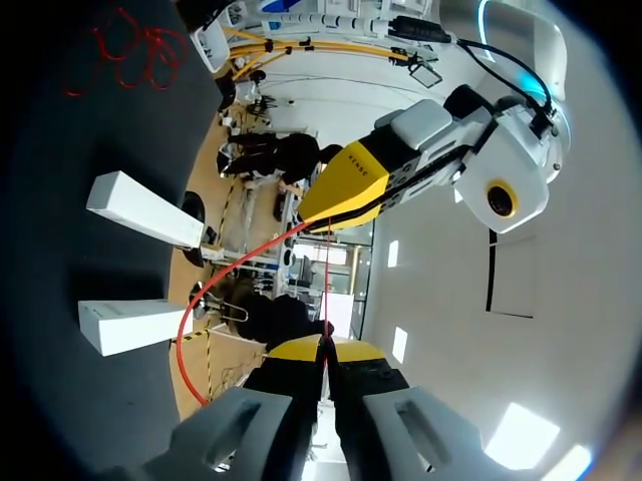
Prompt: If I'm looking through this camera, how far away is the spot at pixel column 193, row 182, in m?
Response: 1.445 m

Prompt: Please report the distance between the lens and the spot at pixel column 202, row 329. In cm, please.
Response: 174.5 cm

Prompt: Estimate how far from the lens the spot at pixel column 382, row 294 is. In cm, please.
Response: 511.3 cm

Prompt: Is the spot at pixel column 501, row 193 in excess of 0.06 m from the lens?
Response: Yep

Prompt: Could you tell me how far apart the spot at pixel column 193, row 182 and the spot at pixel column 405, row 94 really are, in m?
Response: 2.486 m

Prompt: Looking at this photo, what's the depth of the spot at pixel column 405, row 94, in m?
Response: 1.941 m

